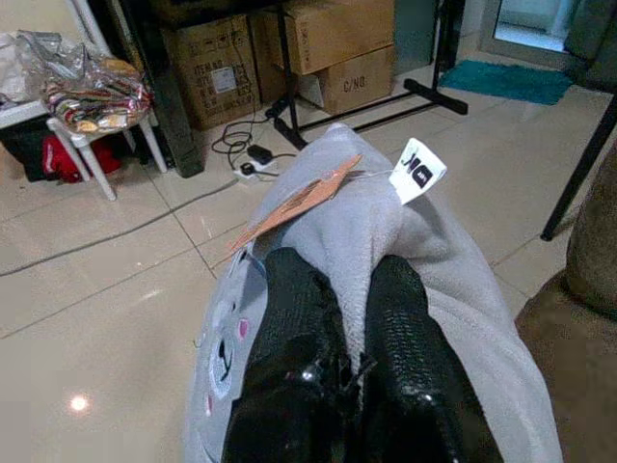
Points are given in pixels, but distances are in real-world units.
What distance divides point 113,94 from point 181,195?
0.35 metres

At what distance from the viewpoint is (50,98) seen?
1.11 meters

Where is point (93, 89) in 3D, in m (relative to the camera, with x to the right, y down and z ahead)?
(-0.612, -0.392, 1.091)

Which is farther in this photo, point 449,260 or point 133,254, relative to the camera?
point 133,254

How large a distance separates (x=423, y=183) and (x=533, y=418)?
0.07 meters

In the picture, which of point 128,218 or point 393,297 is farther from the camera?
point 128,218

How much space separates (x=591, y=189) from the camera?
368 millimetres

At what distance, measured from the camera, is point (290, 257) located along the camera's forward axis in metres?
0.08

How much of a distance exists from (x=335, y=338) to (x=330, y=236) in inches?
1.03

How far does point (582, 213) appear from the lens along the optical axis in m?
0.38

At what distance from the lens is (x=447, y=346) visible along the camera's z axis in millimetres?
64

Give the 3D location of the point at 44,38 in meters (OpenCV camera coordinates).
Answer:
(-0.825, -0.591, 1.205)

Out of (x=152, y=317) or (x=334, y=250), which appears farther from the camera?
(x=152, y=317)

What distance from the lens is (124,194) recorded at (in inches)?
51.91

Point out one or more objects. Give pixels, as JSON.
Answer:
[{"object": "orange tag", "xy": [298, 199]}]

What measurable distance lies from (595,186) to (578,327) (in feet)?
0.48

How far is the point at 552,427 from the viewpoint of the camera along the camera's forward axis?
0.382 ft

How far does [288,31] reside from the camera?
1.35m
